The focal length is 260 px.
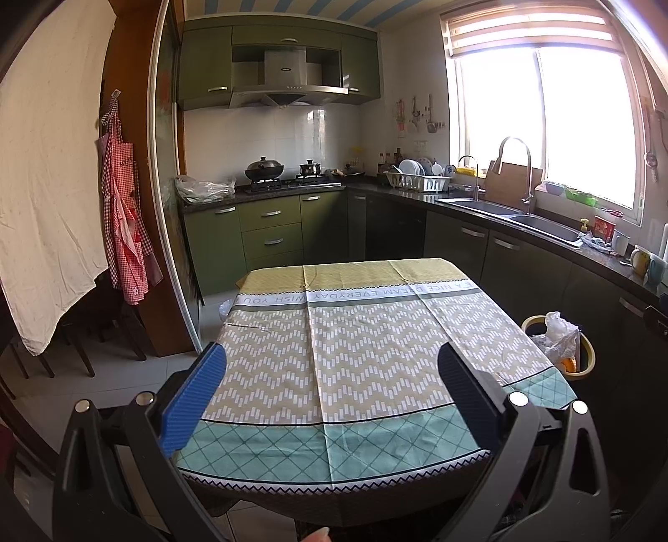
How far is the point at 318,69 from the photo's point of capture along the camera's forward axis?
1.916 meters

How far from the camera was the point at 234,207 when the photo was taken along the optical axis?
5.547 ft

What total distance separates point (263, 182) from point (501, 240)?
5.807ft

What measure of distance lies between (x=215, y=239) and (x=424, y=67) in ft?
6.974

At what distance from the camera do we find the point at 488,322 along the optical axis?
1.453 ft

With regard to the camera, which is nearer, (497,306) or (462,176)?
(497,306)

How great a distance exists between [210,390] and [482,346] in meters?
0.436

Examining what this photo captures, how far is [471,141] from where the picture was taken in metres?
1.520

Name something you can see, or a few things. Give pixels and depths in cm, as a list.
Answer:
- red apron [125,234]: 89.3 cm
- table [355,334]: 44.7 cm

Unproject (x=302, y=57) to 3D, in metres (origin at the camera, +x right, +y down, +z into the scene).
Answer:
(-0.247, -1.824, 1.581)

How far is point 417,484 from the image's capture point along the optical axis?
199 mm

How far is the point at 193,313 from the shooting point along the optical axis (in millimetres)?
1482

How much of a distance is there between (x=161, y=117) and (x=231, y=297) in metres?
1.417

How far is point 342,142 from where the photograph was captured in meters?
2.353

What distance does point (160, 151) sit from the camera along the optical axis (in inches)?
42.40

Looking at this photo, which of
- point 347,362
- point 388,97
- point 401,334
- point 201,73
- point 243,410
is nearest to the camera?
point 243,410

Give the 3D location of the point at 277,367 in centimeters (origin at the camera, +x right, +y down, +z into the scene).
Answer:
(-8.3, 14.5, 37.5)

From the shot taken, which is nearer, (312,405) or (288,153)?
(312,405)
